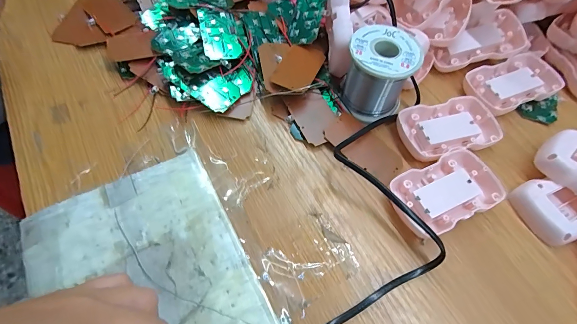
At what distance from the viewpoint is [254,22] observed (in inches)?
13.38

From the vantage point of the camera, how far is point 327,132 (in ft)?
0.959

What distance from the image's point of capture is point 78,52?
1.134 feet

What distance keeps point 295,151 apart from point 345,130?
49 mm

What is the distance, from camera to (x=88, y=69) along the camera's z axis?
0.335 m

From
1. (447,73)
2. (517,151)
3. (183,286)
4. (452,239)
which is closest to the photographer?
(183,286)

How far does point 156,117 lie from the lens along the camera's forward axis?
0.989 ft

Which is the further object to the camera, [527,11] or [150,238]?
[527,11]

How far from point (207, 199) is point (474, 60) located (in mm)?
303

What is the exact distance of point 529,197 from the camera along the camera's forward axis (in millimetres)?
265

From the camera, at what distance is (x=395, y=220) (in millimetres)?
264

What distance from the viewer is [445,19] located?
330 mm

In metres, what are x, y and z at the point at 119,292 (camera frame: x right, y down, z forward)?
(-0.094, 0.073, 0.178)

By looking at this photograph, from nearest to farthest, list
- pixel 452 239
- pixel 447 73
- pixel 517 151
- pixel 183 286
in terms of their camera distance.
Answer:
pixel 183 286
pixel 452 239
pixel 517 151
pixel 447 73

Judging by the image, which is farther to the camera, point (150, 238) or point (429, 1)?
point (429, 1)

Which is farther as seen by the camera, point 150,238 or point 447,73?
point 447,73

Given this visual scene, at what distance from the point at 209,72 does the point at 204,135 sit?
6.4cm

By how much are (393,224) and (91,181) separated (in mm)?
255

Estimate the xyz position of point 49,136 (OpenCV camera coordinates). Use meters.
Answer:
(-0.217, -0.023, 0.291)

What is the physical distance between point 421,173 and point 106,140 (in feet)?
0.914

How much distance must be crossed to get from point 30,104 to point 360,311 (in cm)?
34.9

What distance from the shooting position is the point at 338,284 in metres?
0.236

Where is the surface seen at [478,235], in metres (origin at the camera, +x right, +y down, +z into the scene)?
(0.152, 0.058, 0.255)
